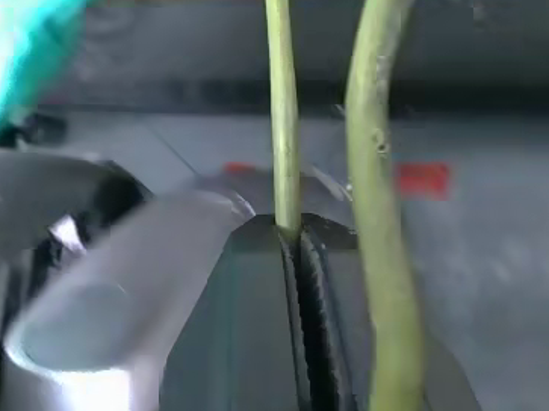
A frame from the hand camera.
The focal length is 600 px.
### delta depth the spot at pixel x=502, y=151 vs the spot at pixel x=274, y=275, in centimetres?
79.2 centimeters

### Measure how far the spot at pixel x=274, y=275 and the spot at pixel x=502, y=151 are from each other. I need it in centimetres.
85.9 centimeters

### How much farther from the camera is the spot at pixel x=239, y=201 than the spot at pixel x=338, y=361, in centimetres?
29.2 centimeters

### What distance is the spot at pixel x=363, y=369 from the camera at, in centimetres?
6.5 centimeters

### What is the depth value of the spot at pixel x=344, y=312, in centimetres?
7.1 centimeters

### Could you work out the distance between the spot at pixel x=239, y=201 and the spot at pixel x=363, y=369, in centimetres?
29.5 centimeters

